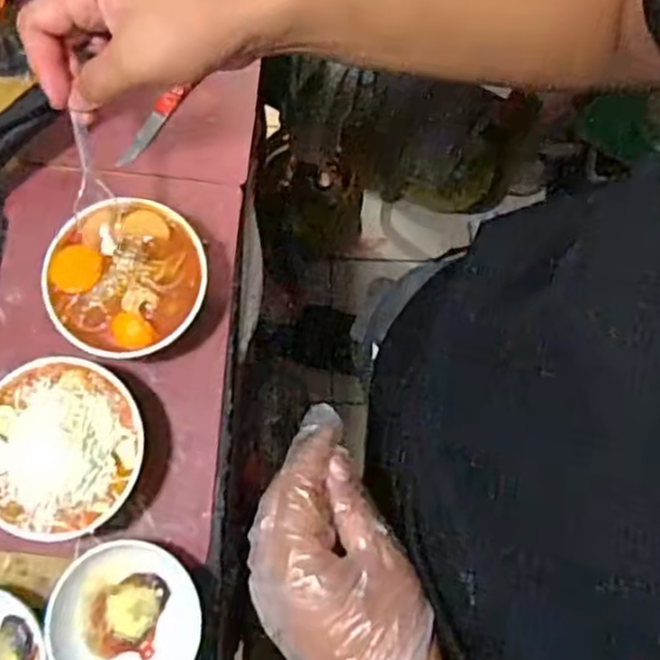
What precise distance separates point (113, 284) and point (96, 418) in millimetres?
89

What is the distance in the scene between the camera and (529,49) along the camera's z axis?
0.41 meters

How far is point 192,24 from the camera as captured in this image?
34.2cm

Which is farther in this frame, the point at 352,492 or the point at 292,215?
the point at 292,215

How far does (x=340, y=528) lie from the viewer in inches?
15.81

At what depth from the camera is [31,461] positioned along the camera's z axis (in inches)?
17.33

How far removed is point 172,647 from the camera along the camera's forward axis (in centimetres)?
48.8

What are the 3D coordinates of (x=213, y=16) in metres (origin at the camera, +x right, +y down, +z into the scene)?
(-0.060, -0.161, 0.344)

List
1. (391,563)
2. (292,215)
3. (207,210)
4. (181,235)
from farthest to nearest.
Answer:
(292,215)
(207,210)
(181,235)
(391,563)

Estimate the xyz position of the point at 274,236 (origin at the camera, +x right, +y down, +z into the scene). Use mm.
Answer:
(-120, -199, 1465)

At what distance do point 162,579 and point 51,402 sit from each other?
0.14 meters

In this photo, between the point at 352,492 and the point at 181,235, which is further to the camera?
the point at 181,235

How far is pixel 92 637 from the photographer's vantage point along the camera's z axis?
0.49 metres

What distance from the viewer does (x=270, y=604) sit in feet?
1.25

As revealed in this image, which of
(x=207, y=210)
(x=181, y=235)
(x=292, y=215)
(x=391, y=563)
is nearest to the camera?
(x=391, y=563)

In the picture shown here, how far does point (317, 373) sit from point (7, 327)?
1.992 ft

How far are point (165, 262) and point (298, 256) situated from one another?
0.99 metres

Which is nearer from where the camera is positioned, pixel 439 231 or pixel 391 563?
pixel 391 563

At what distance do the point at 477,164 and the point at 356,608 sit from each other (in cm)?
99.8

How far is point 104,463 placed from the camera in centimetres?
45.3

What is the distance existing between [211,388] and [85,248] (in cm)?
13.7

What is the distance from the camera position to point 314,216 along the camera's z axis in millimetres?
1506

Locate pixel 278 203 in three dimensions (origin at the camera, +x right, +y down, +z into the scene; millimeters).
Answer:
(-112, -272, 1482)
